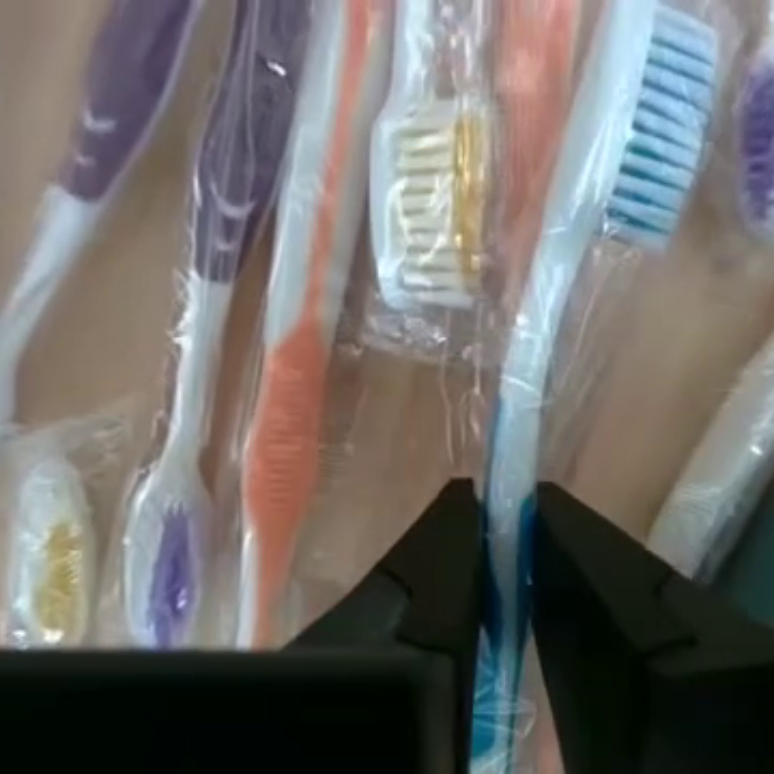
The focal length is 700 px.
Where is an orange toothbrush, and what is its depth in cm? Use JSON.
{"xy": [345, 72], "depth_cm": 10.5}
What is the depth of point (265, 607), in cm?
12.7
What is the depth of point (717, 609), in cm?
6.6
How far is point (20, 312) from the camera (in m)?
0.113
